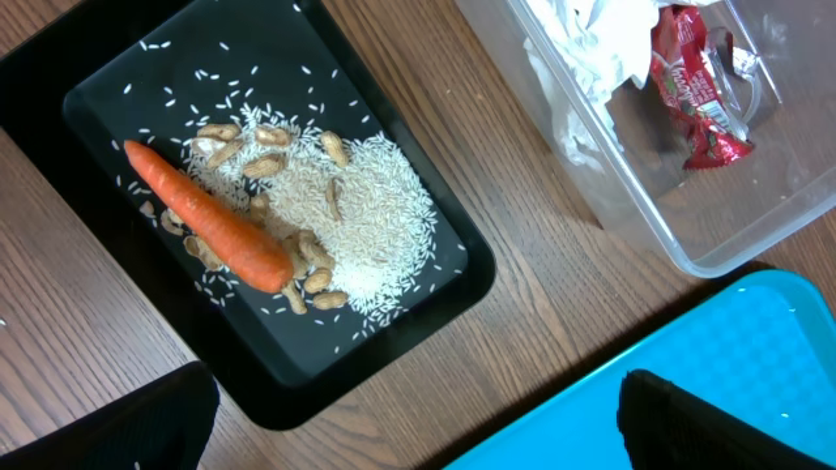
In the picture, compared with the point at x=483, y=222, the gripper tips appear lower.
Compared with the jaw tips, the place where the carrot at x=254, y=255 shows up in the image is higher.
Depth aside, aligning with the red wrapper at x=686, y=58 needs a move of 16 centimetres right and 6 centimetres up.
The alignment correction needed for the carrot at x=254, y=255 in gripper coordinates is 10 centimetres left and 5 centimetres down.
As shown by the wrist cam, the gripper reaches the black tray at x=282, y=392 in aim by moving down.
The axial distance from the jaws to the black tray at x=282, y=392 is 15 centimetres.
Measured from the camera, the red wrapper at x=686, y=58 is 25 centimetres away.
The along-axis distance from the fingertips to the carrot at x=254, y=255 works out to 16 centimetres.
